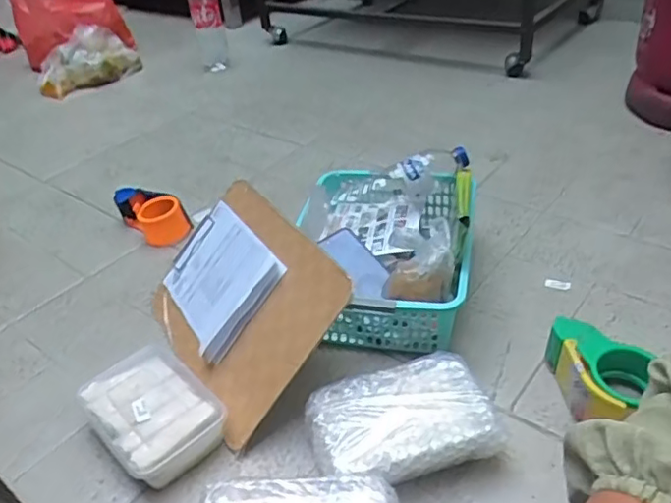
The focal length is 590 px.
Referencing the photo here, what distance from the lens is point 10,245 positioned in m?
1.105

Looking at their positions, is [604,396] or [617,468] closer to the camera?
[617,468]

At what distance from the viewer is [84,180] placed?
129.4cm

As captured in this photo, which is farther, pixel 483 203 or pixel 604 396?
pixel 483 203

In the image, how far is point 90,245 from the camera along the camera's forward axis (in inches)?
42.21

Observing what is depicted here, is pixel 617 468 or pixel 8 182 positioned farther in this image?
pixel 8 182

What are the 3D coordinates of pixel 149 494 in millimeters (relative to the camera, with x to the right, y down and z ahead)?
(-199, 261, 636)

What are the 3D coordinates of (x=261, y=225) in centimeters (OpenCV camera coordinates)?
(-10.0, -3.5, 80.5)

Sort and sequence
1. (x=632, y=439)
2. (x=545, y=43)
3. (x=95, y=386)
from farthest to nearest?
1. (x=545, y=43)
2. (x=95, y=386)
3. (x=632, y=439)

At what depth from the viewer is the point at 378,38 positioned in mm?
1911

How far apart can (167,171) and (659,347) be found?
0.989m

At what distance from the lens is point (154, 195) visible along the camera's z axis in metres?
1.086

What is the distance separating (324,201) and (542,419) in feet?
1.420

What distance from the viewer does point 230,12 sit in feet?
7.832

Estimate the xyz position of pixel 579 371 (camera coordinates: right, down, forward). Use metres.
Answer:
(0.262, 0.129, 0.638)

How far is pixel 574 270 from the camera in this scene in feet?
2.834

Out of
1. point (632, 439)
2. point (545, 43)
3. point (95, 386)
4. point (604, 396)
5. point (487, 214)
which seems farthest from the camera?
point (545, 43)

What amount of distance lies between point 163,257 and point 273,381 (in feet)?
1.484

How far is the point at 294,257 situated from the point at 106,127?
41.72 inches

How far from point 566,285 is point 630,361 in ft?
0.621

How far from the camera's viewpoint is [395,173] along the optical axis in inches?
34.84

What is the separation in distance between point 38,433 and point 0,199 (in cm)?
69.3

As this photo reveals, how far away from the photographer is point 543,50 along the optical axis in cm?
146.6
